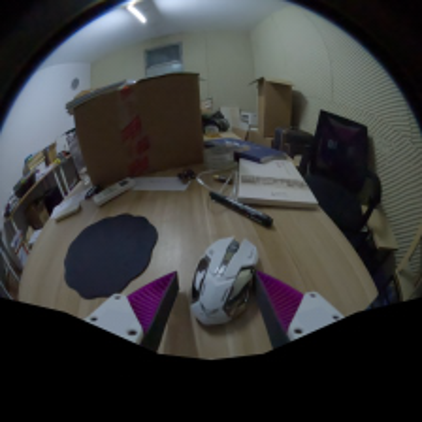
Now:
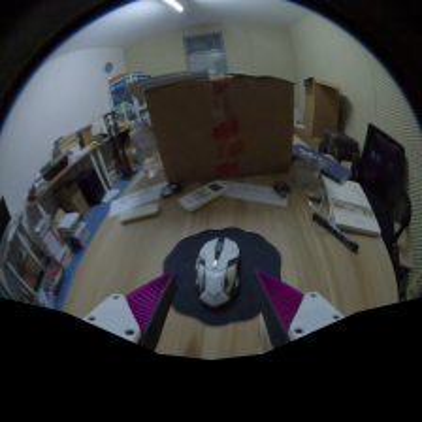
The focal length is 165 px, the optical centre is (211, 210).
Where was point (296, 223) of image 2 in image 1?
[189, 204]
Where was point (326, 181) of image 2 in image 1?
[243, 163]
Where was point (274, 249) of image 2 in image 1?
[153, 229]
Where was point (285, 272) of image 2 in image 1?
[159, 250]
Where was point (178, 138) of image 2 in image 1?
[95, 144]
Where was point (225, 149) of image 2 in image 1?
[133, 148]
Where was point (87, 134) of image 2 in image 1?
[52, 152]
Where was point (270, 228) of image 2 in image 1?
[158, 211]
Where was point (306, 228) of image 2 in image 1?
[198, 208]
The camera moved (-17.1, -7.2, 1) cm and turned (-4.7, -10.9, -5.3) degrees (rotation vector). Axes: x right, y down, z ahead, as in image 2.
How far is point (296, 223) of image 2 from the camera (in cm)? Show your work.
Same point in image 1: (189, 204)
Lens distortion: too large to triangulate
Depth by eye ≈ 33.9 cm
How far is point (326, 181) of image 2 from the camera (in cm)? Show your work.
Same point in image 1: (243, 163)
Lens distortion: too large to triangulate
Depth by eye ≈ 42.1 cm
